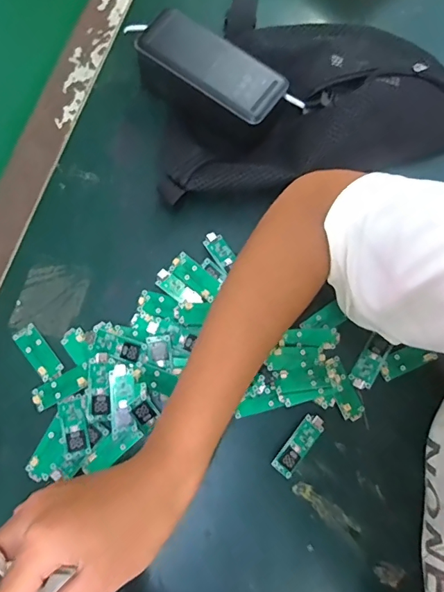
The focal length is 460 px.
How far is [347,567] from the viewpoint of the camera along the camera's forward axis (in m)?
0.340

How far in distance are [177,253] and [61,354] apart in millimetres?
128

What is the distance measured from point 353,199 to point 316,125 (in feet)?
0.368

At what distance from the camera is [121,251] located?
39.9 cm

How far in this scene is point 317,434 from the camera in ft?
1.189

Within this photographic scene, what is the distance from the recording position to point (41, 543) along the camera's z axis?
234 mm

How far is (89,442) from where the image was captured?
0.355m

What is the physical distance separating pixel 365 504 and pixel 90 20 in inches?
20.15

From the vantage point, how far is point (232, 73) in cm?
38.4

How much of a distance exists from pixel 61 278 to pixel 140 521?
21.9 cm

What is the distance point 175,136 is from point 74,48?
149 mm

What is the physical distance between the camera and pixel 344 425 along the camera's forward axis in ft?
1.196

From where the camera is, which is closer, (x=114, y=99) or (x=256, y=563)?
(x=256, y=563)

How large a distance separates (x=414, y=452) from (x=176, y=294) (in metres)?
0.227

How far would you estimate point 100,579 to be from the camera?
0.805 feet

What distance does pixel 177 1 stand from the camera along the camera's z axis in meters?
0.469

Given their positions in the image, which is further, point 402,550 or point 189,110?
point 189,110

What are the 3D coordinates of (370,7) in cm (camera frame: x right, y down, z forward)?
(15.4, -29.9, 47.6)

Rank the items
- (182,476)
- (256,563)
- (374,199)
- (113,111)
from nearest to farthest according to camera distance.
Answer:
(182,476) → (374,199) → (256,563) → (113,111)

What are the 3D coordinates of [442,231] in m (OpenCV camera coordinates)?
(0.122, -0.036, 0.254)

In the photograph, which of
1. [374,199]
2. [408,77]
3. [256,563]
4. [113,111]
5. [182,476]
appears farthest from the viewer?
[113,111]

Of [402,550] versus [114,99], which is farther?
[114,99]

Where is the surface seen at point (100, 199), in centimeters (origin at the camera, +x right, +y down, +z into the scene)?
(-10.8, -8.6, 40.8)
